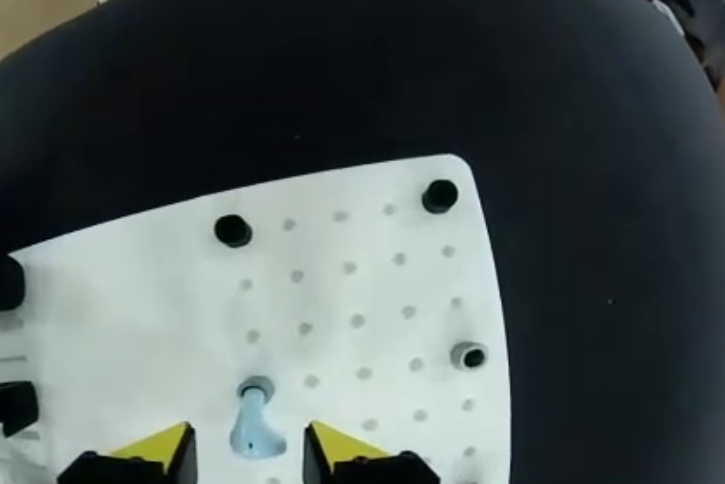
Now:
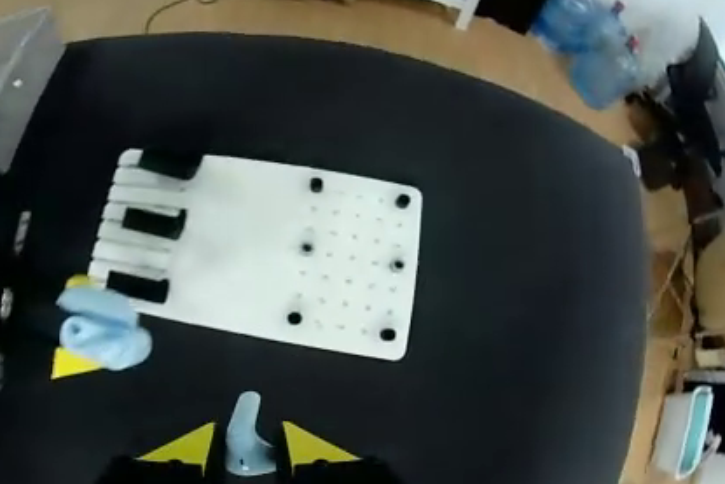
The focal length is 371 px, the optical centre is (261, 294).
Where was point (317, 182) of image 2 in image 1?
[232, 224]
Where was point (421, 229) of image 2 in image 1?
[492, 242]
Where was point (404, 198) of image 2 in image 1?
[440, 187]
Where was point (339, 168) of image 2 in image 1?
[270, 175]
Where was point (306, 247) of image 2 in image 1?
[259, 382]
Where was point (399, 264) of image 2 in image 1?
[471, 353]
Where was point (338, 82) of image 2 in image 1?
[223, 11]
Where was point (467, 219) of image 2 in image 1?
[562, 185]
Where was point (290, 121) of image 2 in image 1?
[154, 114]
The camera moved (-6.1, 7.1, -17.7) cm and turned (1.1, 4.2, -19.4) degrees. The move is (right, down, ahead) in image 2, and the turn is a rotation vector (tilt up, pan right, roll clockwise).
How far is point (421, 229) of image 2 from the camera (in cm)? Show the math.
Match in image 1: (492, 242)
Lens distortion: too large to triangulate
Estimated depth ≈ 31.1 cm
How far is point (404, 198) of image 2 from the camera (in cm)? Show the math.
Match in image 1: (440, 187)
Lens distortion: too large to triangulate
Estimated depth ≈ 30.0 cm
